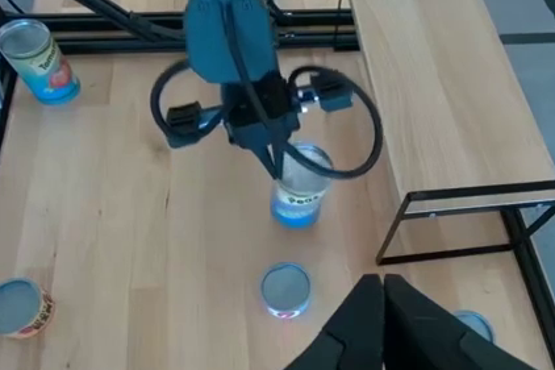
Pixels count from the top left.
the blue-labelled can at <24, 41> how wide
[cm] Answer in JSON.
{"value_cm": 6.6}

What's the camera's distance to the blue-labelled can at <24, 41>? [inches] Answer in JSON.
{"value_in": 22.7}

